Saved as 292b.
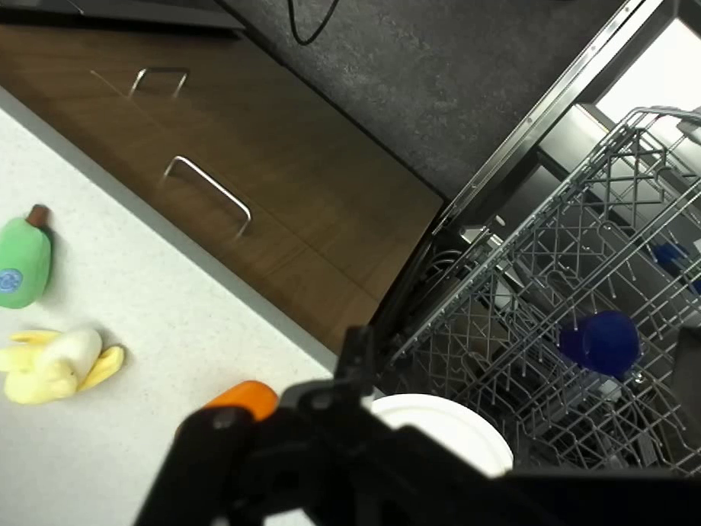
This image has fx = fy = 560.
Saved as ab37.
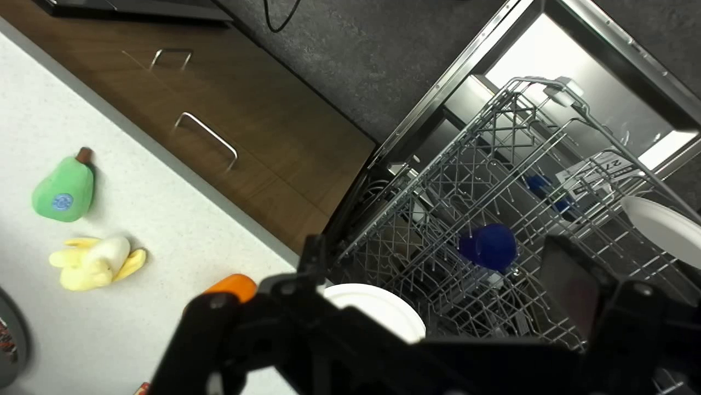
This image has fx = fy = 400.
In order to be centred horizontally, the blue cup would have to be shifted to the left.
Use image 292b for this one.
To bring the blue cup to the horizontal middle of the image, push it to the left.
